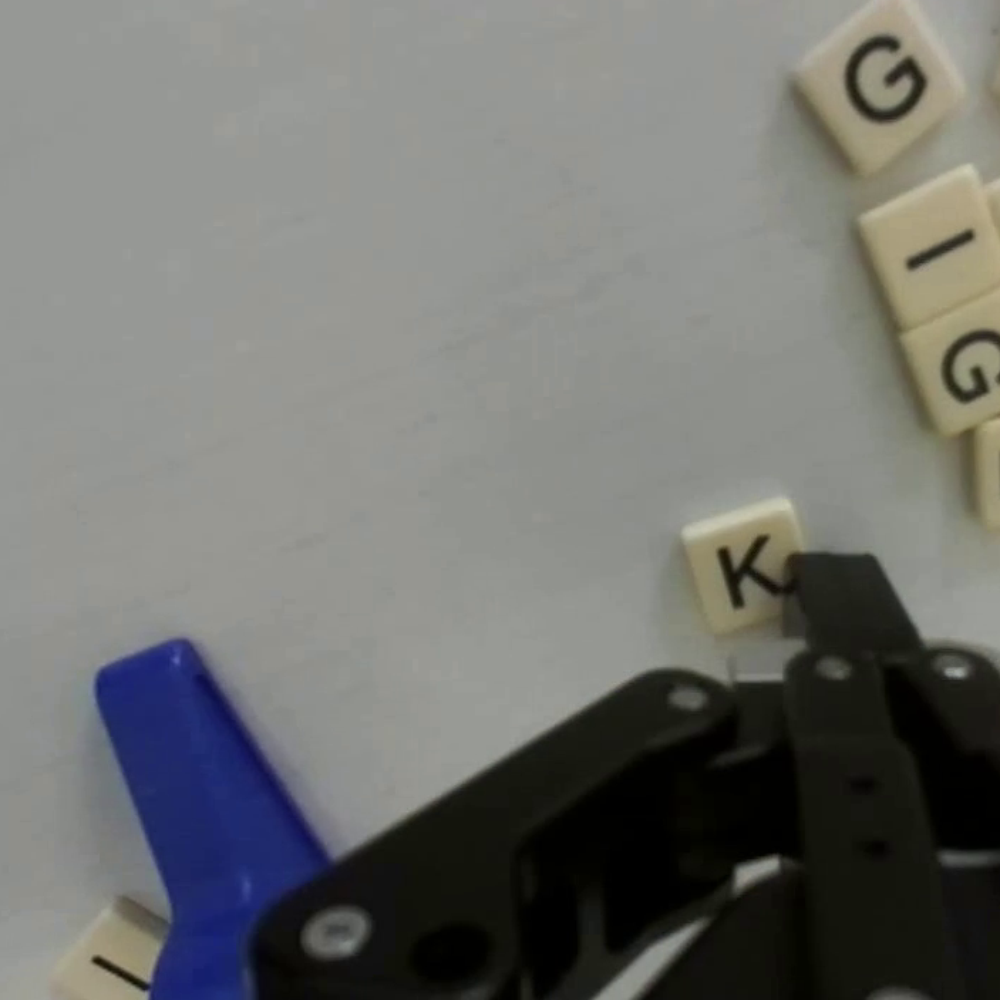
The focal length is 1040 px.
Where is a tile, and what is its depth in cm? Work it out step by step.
Location: (882, 87)
Edges: (824, 122), (937, 37)
Span in pixels = √((937 − 824)² + (122 − 37)²) = 141 px
Real span ≈ 2.0 cm
Distance = focal length × real span ÷ span in pixels = 1040 × 2.0 ÷ 141 = 14.8 cm
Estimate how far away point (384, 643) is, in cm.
17.4
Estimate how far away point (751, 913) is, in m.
0.090
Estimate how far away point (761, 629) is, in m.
0.179
